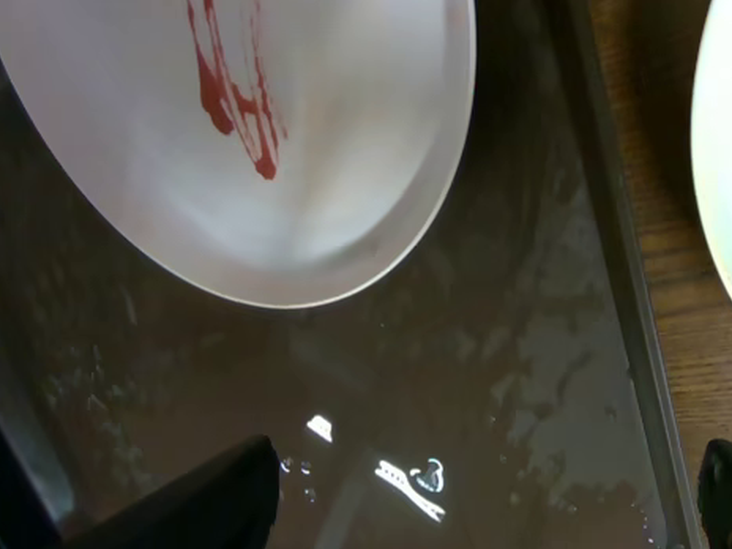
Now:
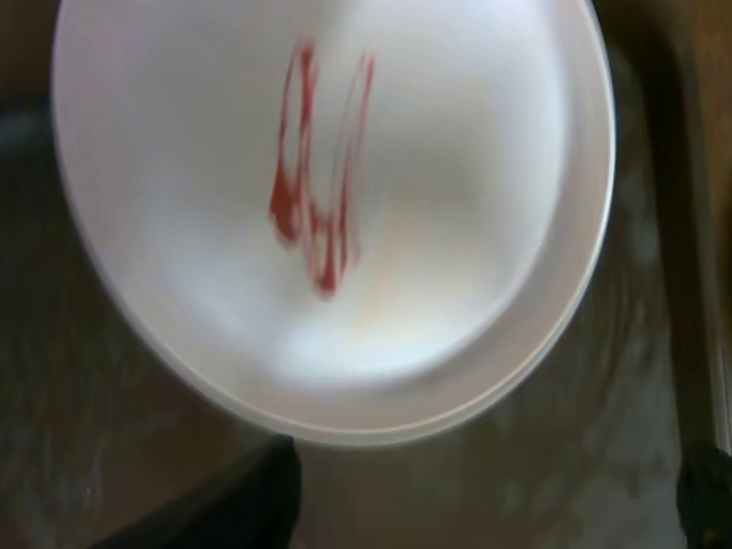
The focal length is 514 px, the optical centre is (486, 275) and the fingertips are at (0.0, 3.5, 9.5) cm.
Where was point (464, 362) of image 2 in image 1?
[395, 223]
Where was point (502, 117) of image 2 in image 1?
out of view
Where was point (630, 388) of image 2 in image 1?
[554, 225]
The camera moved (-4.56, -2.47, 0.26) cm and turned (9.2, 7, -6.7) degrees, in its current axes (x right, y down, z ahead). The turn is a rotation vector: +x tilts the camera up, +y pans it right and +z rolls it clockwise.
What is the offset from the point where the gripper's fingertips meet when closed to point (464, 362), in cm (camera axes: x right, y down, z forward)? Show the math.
In image 1: (395, 223)
Lens distortion: small
Corrected for the turn = (395, 223) rotated by (-9.2, -7, 6.7) degrees = (331, 291)
Shift in x = 331 - 464 = -133 px
Pixels from centre = 331 - 486 = -155 px
Depth = (focal length · move right - pixels from centre · move ahead) / shift = (514 · (-4.56) - (-155) · 0.26) / (-133) = (-2343.84 - (-40.3)) / (-133) = -2303.54 / (-133) = 17.3 cm
Right of the camera = (x - centre x) · depth / focal length = (464 - 486) · 17.3 / 514 = -0.7 cm
Down from the camera = (y - centre y) · depth / focal length = (362 - 275) · 17.3 / 514 = 2.9 cm
From the fingertips = (right, down, depth) - fingertips = (-0.7, 2.9, 17.3) - (0.0, 3.5, 9.5) = (-0.7, -0.6, 7.8) cm
Is that point where the fingertips would close? no
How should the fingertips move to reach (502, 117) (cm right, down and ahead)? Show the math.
In image 1: out of view, so can't triangulate
Depth ≈ 15.6 cm
Right of the camera = (x - centre x) · depth / focal length = (502 - 486) · 15.6 / 514 = 0.5 cm
Down from the camera = (y - centre y) · depth / focal length = (117 - 275) · 15.6 / 514 = -4.8 cm
From the fingertips = (right, down, depth) - fingertips = (0.5, -4.8, 15.6) - (0.0, 3.5, 9.5) = (0.5, -8.3, 6.1) cm
Is that point where the fingertips would close? no
